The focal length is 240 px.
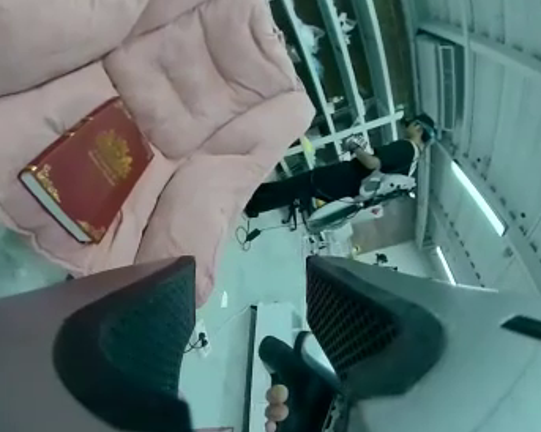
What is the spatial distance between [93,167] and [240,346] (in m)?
1.636

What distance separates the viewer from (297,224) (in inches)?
139.68

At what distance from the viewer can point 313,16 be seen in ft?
6.679

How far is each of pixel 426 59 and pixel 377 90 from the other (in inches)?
30.35

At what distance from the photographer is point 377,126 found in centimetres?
296.3

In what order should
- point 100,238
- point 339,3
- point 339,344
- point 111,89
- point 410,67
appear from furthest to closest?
point 410,67, point 339,3, point 111,89, point 100,238, point 339,344

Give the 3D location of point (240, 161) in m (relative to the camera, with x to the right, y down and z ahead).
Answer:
(-0.079, -0.141, 0.615)

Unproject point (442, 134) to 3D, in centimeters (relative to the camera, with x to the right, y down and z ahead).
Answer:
(262.6, -105.1, 308.2)

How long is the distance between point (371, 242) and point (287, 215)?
2488 millimetres

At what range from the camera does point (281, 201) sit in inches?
79.18

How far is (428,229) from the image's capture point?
4715 millimetres

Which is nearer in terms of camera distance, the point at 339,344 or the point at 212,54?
the point at 339,344

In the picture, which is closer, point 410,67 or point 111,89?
point 111,89

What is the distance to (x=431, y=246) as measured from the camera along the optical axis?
4.695 meters

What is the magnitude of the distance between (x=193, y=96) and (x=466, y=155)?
3.679m

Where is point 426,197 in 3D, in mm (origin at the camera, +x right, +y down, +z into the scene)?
(2827, -187, 4040)

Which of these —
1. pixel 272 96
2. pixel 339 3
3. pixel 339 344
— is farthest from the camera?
pixel 339 3

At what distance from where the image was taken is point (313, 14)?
6.639ft

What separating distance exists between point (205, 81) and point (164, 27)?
0.186 metres

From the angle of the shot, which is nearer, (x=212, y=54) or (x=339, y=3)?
(x=212, y=54)

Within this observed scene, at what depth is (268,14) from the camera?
1.701 ft

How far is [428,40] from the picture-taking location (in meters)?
2.116

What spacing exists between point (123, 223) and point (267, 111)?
0.497m
